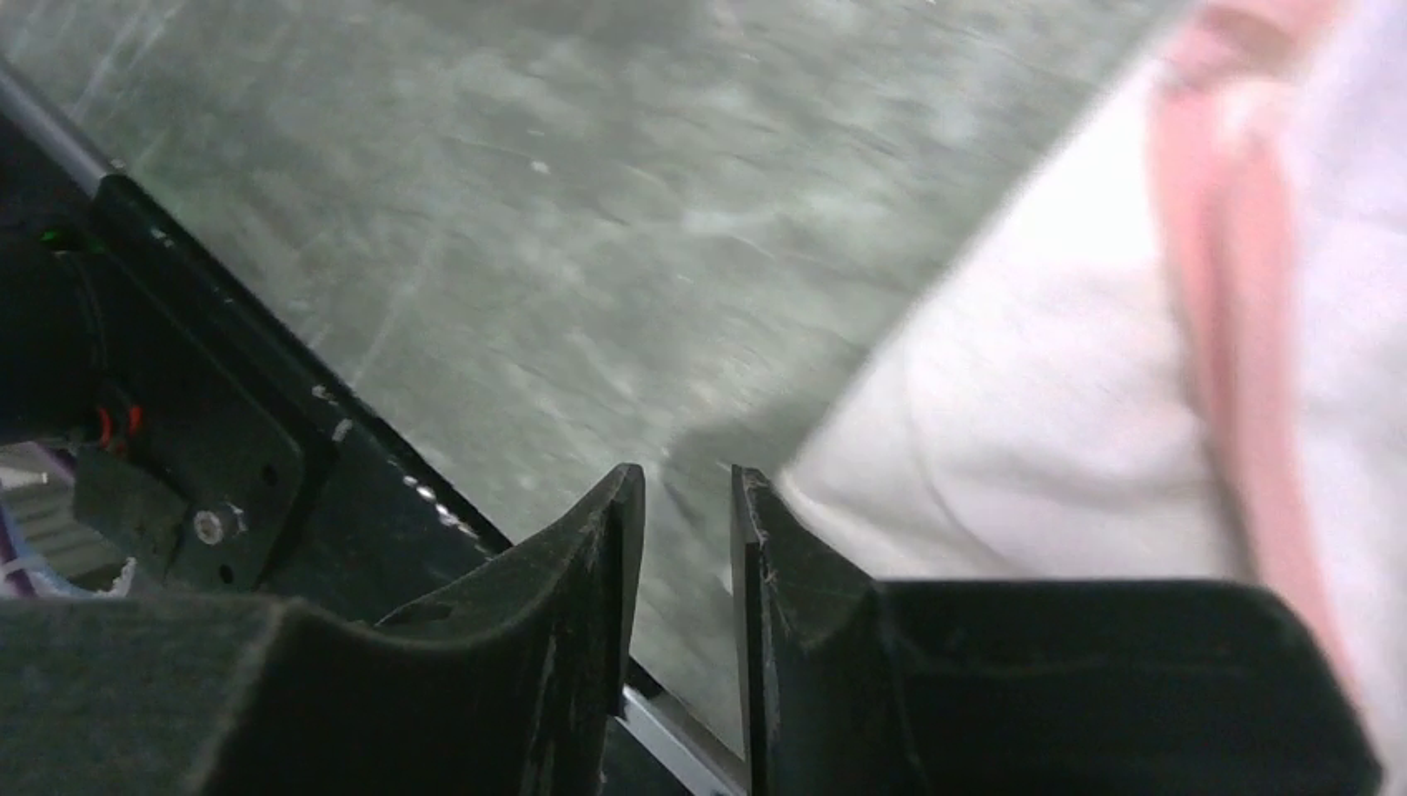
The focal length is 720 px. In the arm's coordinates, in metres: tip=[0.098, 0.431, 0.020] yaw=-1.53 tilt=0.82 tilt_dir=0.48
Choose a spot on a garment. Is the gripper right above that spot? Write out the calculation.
Garment: at (1052, 440)
Where the gripper would land: (706, 475)
Offset right in the picture: about 0.069 m
Offset up in the picture: about 0.013 m
Picture right, in the arm's axes = (cos(yaw), sin(yaw)) = (cos(-1.53), sin(-1.53)) = (0.041, -0.999)
Picture up, in the arm's axes = (-sin(yaw), cos(yaw)) = (0.999, 0.041)
Move = offset right * picture right + offset up * picture up = 0.069 * (0.041, -0.999) + 0.013 * (0.999, 0.041) = (0.016, -0.068) m
Goal = tip + move = (0.098, 0.431) + (0.016, -0.068) = (0.114, 0.363) m
Distance to move = sqrt(0.016^2 + (-0.068)^2) = 0.070 m
Lined up (within 0.02 m)? 0.070 >= 0.02, so no
